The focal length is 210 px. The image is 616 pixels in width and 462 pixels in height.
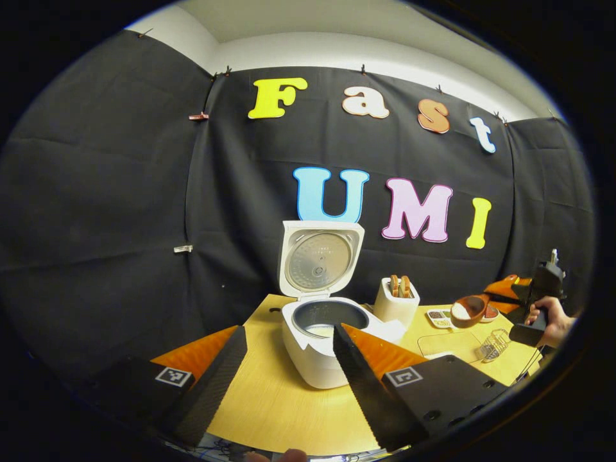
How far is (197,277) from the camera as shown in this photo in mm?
899

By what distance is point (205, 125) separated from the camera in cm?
82.3

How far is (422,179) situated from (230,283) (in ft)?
3.593

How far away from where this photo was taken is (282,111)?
0.833 meters

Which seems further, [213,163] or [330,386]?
[213,163]

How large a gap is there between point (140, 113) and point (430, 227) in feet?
4.457

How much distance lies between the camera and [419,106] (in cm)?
78.0

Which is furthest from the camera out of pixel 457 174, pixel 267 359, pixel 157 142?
pixel 457 174

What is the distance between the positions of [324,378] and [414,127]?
116.3 centimetres

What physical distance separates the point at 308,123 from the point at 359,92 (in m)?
0.366

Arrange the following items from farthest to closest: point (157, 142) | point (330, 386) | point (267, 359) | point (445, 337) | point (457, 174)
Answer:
1. point (457, 174)
2. point (157, 142)
3. point (445, 337)
4. point (267, 359)
5. point (330, 386)

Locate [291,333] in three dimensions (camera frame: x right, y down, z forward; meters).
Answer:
(-0.033, 0.270, 0.423)

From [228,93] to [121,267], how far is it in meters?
1.077

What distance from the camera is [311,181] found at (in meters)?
0.872

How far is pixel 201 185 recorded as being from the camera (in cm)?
86.4

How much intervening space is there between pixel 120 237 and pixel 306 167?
2.666 ft

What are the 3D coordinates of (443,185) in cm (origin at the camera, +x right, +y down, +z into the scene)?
(66.9, -25.2, 82.8)

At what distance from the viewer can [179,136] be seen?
0.711 metres

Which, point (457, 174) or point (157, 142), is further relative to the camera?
point (457, 174)

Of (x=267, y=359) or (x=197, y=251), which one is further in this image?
(x=197, y=251)

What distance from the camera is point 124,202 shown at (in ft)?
1.619

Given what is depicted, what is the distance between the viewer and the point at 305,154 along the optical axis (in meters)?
0.856

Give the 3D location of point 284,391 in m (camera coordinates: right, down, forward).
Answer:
(-0.041, 0.417, 0.331)
